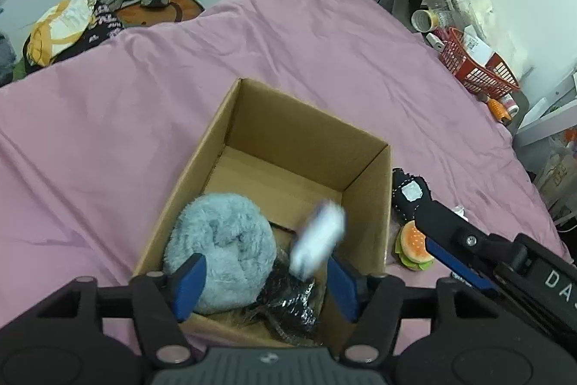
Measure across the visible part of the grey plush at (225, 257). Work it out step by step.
Real size ≈ 7.9 cm
Edge pixels: (186, 206), (256, 297)
Apparent size = √((256 - 186)² + (297 - 206)²) = 115 px
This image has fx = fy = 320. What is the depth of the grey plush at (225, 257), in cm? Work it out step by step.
Depth = focal length · real size / apparent size = 320 · 7.9 / 115 = 22.0 cm
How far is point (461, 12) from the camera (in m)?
0.613
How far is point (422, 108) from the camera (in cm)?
45.6
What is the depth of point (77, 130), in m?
0.291
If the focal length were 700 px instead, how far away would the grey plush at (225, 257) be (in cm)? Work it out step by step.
Depth = focal length · real size / apparent size = 700 · 7.9 / 115 = 48.1 cm
